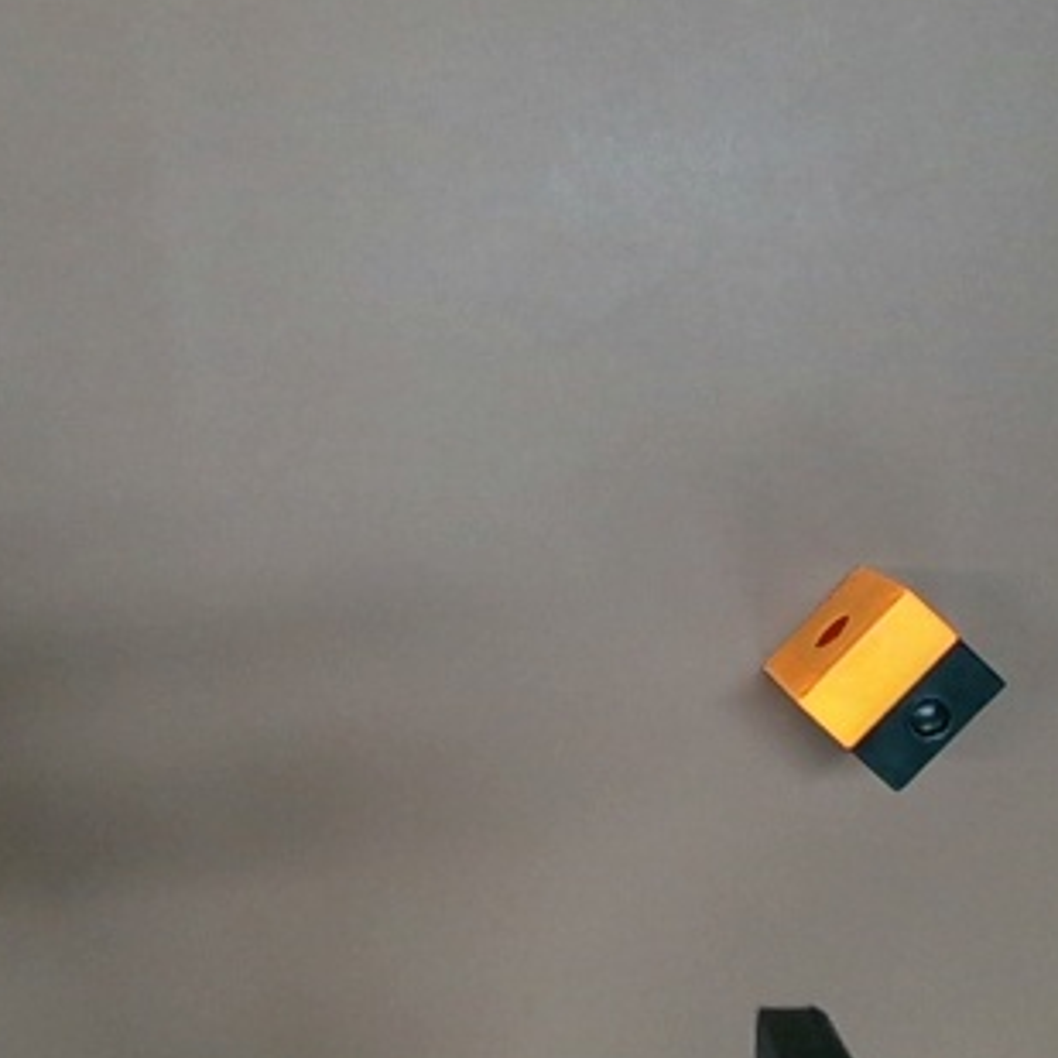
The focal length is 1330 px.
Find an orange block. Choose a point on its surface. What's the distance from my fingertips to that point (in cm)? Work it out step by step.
Where the fingertips would meet: pixel (366, 1035), depth ≈ 16.4 cm
Orange block: pixel (874, 635), depth ≈ 58.9 cm
Ahead = object depth - fingertip depth = 58.9 - 16.4 = 42.5 cm
Right of the fingertips ≈ 19.8 cm
Down from the fingertips ≈ -2.3 cm
Straight-line distance = sqrt(ahead^2 + right^2 + down^2) = sqrt(42.5^2 + 19.8^2 + (-2.3)^2) = 46.9 cm
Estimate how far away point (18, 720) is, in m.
0.677
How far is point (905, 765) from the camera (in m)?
0.599
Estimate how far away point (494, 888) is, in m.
0.688
